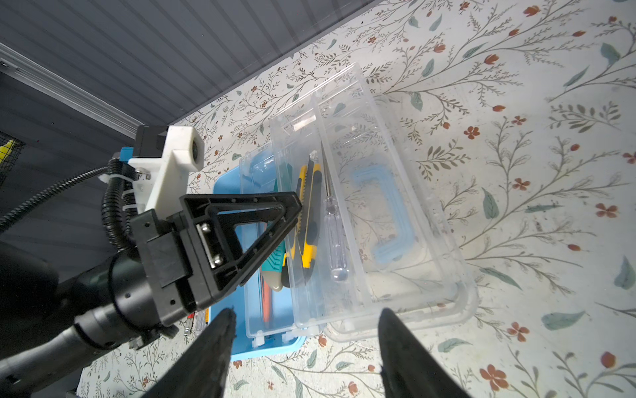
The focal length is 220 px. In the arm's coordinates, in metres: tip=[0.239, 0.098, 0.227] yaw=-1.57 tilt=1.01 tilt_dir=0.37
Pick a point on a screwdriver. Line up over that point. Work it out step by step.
Screwdriver: pixel (335, 241)
Going straight down, the gripper lands at: (395, 310)
Gap right in the image ~ -0.023 m
Gap up in the image ~ 0.056 m
Image right, in the arm's axes = (cos(yaw), sin(yaw)) = (cos(-1.57), sin(-1.57)) = (0.001, -1.000)
Image up, in the arm's axes = (-sin(yaw), cos(yaw)) = (1.000, 0.001)
Move = gap right * image right + gap up * image up = -0.023 * (0.001, -1.000) + 0.056 * (1.000, 0.001) = (0.056, 0.023) m
Target = tip + move = (0.239, 0.098) + (0.056, 0.023) = (0.295, 0.121) m
Length of the move = sqrt(0.056**2 + 0.023**2) = 0.061 m
Already lined up (within 0.02 m)? 0.061 >= 0.02, so no
